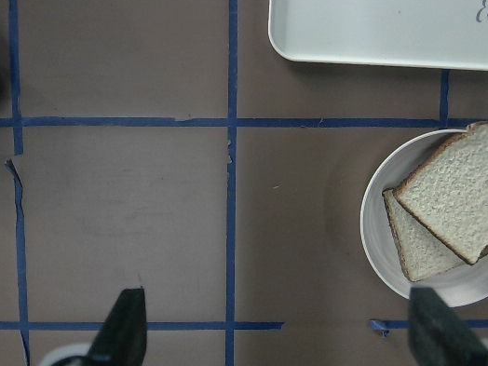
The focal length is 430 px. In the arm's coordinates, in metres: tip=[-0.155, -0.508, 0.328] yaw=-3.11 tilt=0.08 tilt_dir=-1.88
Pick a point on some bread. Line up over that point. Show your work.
Bread: at (466, 194)
Spot straight below the gripper: (245, 183)
Gap right in the picture: about 0.234 m
Gap up in the picture: about -0.010 m
Picture right, in the arm's axes = (cos(yaw), sin(yaw)) = (cos(-3.11), sin(-3.11)) = (-1.000, -0.032)
Picture up, in the arm's axes = (-sin(yaw), cos(yaw)) = (0.032, -1.000)
Move = gap right * picture right + gap up * picture up = 0.234 * (-1.000, -0.032) + (-0.010) * (0.032, -1.000) = (-0.234, 0.003) m
Goal = tip + move = (-0.155, -0.508) + (-0.234, 0.003) = (-0.389, -0.505) m
Distance to move = sqrt((-0.234)^2 + 0.003^2) = 0.234 m
Lined up to begin with (within 0.02 m)? 0.234 >= 0.02, so no
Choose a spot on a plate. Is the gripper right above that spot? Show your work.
Plate: at (466, 284)
Spot straight below the gripper: (245, 183)
Gap right in the picture: about 0.251 m
Gap up in the picture: about -0.121 m
Picture right, in the arm's axes = (cos(yaw), sin(yaw)) = (cos(-3.11), sin(-3.11)) = (-1.000, -0.032)
Picture up, in the arm's axes = (-sin(yaw), cos(yaw)) = (0.032, -1.000)
Move = gap right * picture right + gap up * picture up = 0.251 * (-1.000, -0.032) + (-0.121) * (0.032, -1.000) = (-0.255, 0.113) m
Goal = tip + move = (-0.155, -0.508) + (-0.255, 0.113) = (-0.410, -0.395) m
Distance to move = sqrt((-0.255)^2 + 0.113^2) = 0.279 m
Lined up (within 0.02 m)? 0.279 >= 0.02, so no
